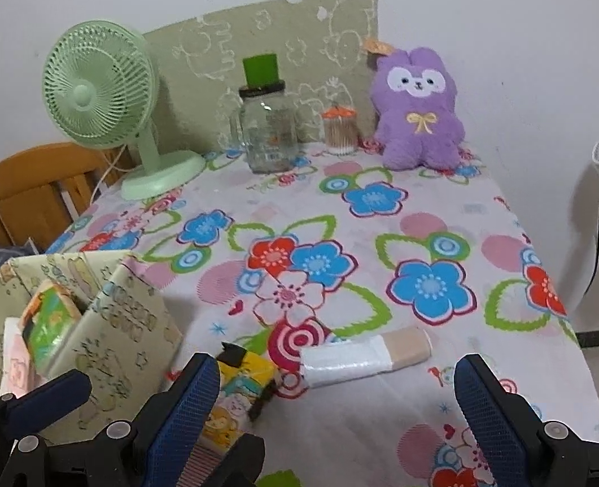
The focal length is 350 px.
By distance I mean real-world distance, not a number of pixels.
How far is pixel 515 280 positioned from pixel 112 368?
1.102ft

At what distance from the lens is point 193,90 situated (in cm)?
61.7

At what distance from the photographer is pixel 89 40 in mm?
364

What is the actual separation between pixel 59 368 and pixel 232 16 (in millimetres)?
603

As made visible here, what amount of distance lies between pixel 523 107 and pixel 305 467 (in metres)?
0.67

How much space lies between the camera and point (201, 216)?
0.46m

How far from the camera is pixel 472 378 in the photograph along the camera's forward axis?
9.2 centimetres

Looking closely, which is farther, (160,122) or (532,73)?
(160,122)

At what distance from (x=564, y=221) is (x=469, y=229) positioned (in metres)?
0.50

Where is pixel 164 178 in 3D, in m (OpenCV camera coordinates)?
(-0.232, -0.112, 0.560)

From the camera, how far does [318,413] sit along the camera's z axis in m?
0.21

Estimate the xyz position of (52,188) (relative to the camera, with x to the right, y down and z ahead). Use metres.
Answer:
(-0.682, -0.159, 0.770)

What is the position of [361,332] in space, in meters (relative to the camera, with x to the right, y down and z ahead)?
(0.048, 0.069, 0.262)

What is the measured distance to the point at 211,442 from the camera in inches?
7.19

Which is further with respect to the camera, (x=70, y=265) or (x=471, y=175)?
(x=471, y=175)

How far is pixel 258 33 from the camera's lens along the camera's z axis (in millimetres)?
538

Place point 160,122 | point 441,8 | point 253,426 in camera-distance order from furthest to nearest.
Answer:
point 160,122, point 441,8, point 253,426

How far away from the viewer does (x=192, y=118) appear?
65.3 centimetres

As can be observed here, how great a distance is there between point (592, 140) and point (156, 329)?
80.6 cm

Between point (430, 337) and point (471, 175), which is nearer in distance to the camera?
point (430, 337)

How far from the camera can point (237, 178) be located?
544 millimetres

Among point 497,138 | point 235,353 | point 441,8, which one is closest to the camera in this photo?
point 235,353

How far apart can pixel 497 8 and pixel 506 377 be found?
1.919ft
